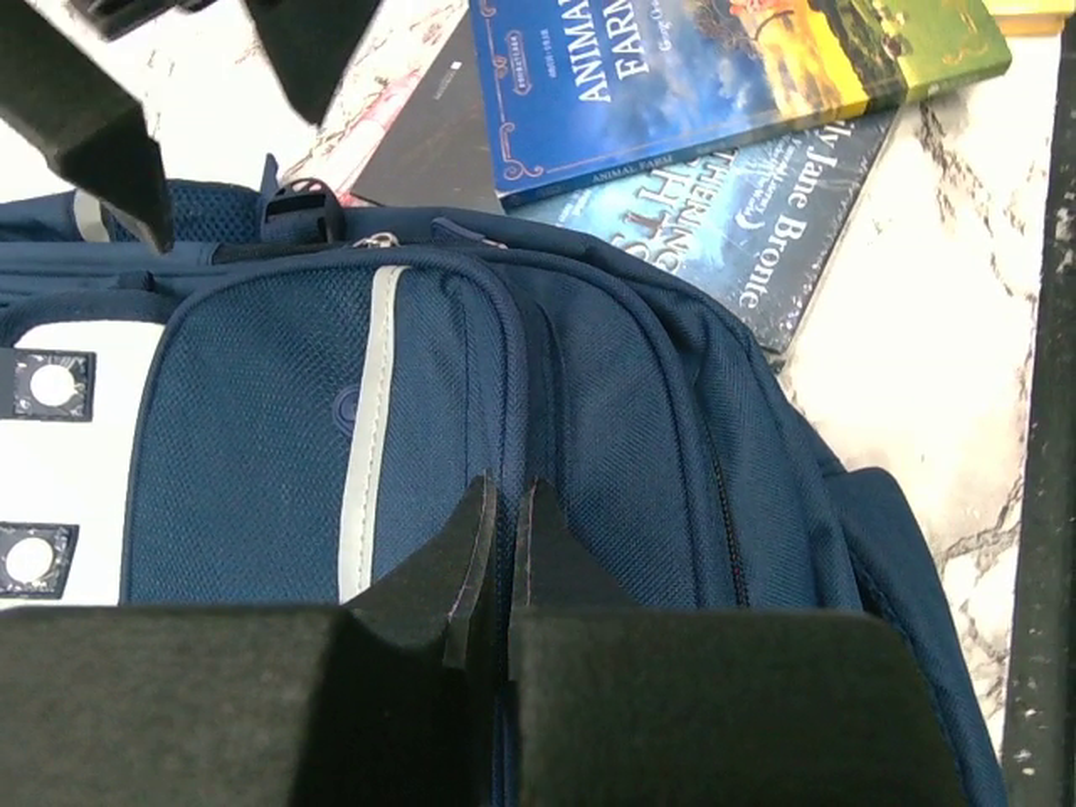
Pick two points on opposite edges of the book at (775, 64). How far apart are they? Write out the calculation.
Actual span: about 21.3 cm
Endpoints: (487, 104), (999, 33)
Span in the image = sqrt((999 - 487)^2 + (104 - 33)^2) = 517 px
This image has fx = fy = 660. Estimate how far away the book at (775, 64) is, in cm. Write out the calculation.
Distance from the camera = focal length * actual span / span in the image = 660 * 21.3 / 517 = 27.2 cm
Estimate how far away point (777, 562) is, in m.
0.15
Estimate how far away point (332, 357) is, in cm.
18.1
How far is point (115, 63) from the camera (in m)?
0.43
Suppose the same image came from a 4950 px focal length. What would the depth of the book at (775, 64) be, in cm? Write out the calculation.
Distance from the camera = focal length * actual span / span in the image = 4950 * 21.3 / 517 = 203.9 cm
